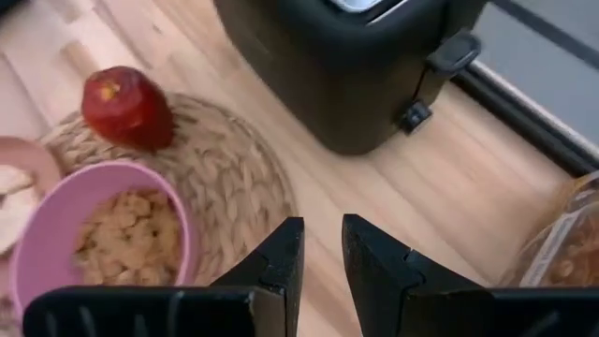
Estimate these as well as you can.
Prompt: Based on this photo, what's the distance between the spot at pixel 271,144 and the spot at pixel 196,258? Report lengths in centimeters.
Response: Looks like 14.3 cm.

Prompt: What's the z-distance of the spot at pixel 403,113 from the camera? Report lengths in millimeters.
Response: Close to 270 mm.

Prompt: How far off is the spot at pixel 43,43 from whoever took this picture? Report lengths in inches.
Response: 16.7 in or so.

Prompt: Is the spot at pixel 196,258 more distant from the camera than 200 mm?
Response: Yes.

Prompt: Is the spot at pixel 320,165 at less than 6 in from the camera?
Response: No.

